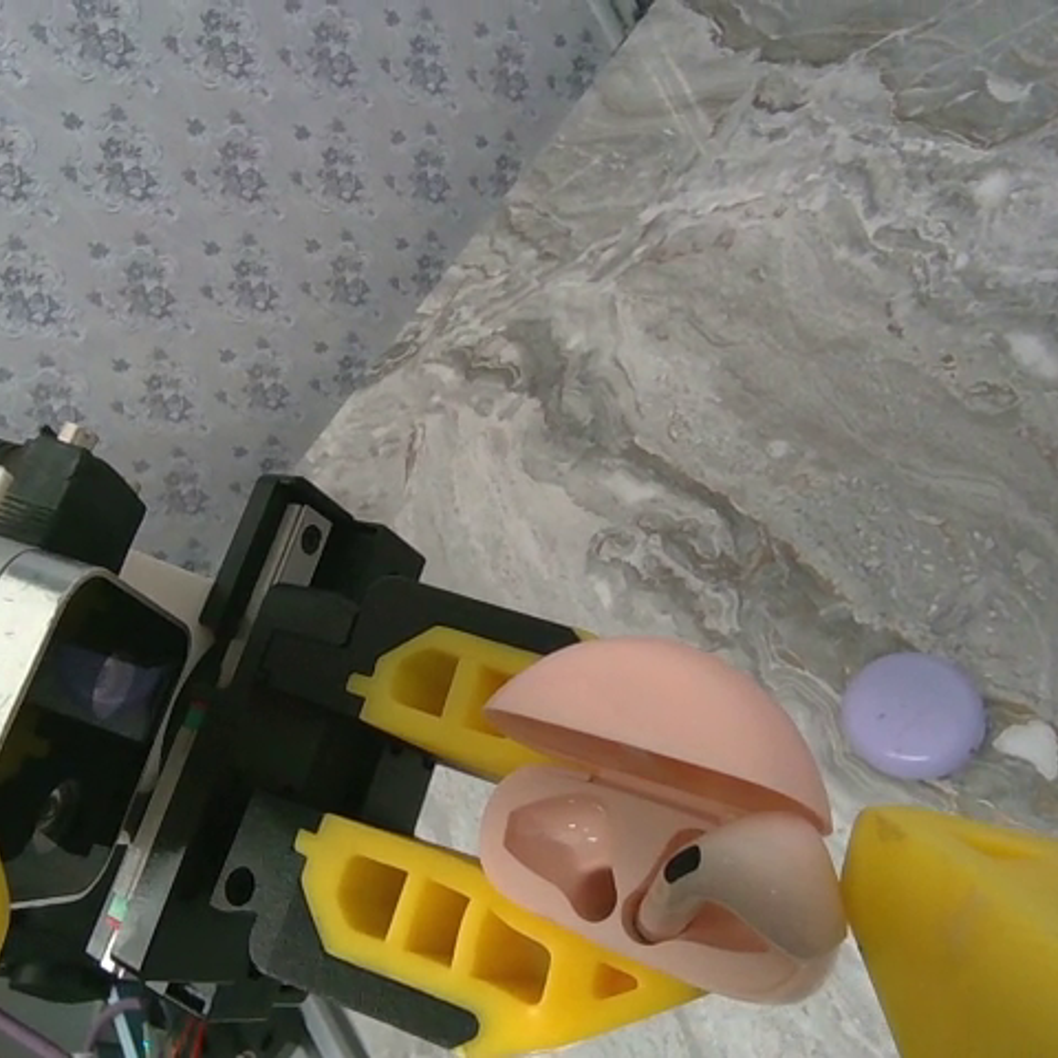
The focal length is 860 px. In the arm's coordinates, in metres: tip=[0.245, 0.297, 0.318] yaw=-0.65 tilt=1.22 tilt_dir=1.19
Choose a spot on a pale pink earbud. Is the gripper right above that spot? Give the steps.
Pale pink earbud: pixel (759, 865)
Going straight down, the gripper lands at: (582, 927)
Error right in the picture ≈ 0.028 m
Error up in the picture ≈ 0.000 m
Picture right, in the arm's axes = (cos(yaw), sin(yaw)) = (cos(-0.65), sin(-0.65)) = (0.796, -0.605)
Picture up, in the arm's axes = (-sin(yaw), cos(yaw)) = (0.605, 0.796)
Move = error right × picture right + error up × picture up = 0.028 × (0.796, -0.605) + 0.000 × (0.605, 0.796) = (0.022, -0.017) m
Goal = tip + move = (0.245, 0.297) + (0.022, -0.017) = (0.267, 0.280) m
Distance to move = √(0.022² + (-0.017)²) = 0.028 m
Lined up (within 0.02 m)? 0.028 ≥ 0.02, so no
